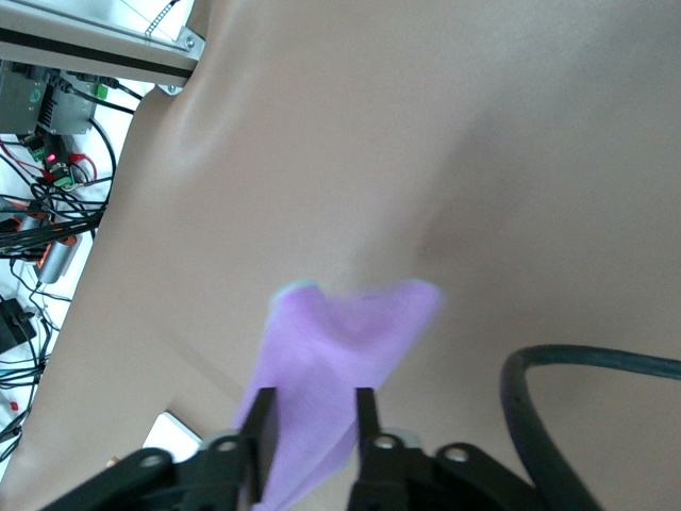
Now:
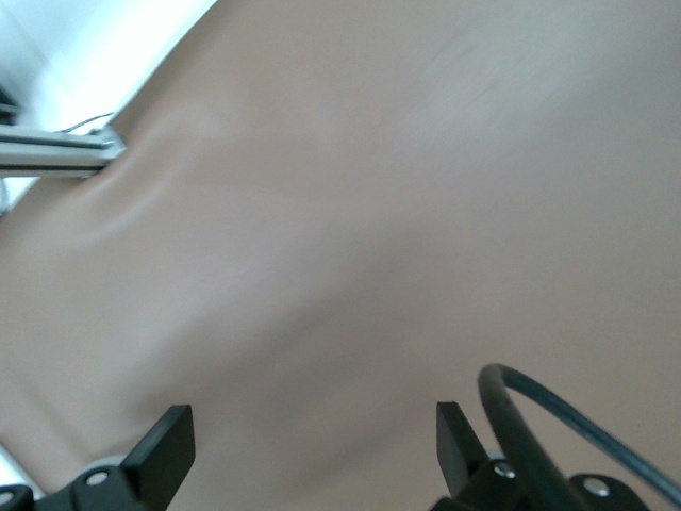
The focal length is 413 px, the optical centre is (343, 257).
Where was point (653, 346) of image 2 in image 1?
out of view
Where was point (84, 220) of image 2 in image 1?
[189, 144]
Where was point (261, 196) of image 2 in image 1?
[370, 30]
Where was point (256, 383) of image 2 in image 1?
[420, 269]
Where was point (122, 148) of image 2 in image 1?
[204, 45]
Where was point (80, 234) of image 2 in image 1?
[189, 161]
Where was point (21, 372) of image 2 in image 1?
[173, 331]
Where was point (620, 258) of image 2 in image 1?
out of view
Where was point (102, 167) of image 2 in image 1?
[192, 72]
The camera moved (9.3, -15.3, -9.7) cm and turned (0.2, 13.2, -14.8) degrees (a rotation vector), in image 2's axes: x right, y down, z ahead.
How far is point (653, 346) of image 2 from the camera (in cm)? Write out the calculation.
In image 1: out of view, so can't triangulate
Depth by eye ≈ 47.4 cm
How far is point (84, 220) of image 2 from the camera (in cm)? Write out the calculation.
In image 1: (189, 144)
Lens distortion: small
With the camera's turn undone = (189, 144) rotated by (-0.2, -13.2, 14.8) degrees = (110, 80)
Parallax in y = 80 - 220 = -140 px
Pixels from centre = 80 - 257 = -177 px
Depth = (focal length × move down - pixels from centre × move ahead) / parallax = (413 × (-15.3) - (-177) × (-9.7)) / (-140) = (-6318.9 - 1716.9) / (-140) = -8035.8 / (-140) = 57.4 cm
